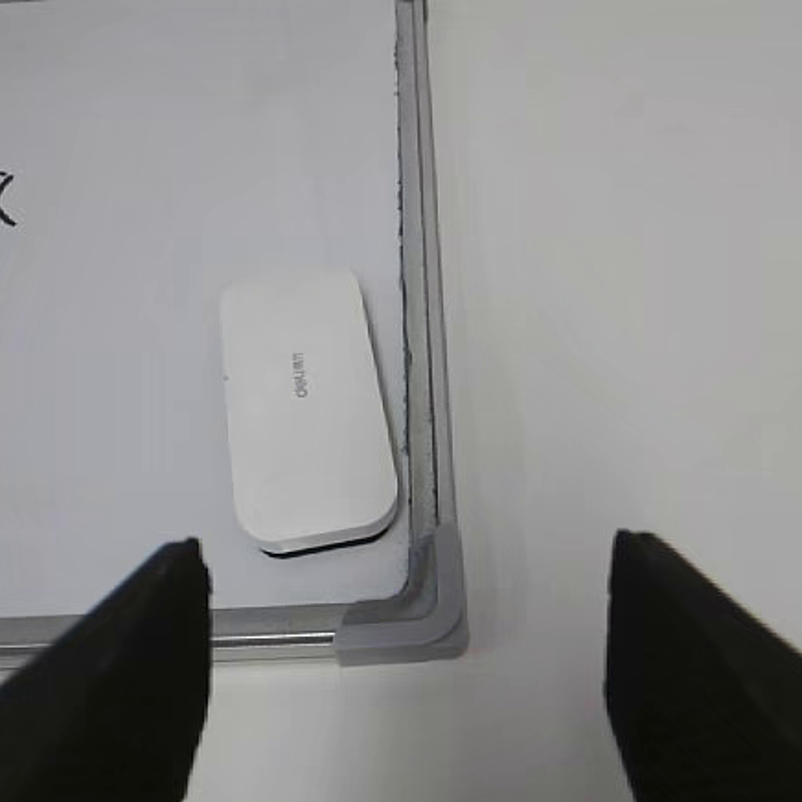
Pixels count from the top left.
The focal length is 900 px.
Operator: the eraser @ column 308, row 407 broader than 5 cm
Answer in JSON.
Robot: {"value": true}
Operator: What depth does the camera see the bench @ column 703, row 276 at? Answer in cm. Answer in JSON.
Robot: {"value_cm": 41.9}
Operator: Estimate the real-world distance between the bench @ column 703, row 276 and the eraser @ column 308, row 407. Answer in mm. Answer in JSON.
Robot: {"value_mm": 194}
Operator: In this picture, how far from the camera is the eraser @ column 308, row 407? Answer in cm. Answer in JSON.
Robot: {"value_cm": 37.2}
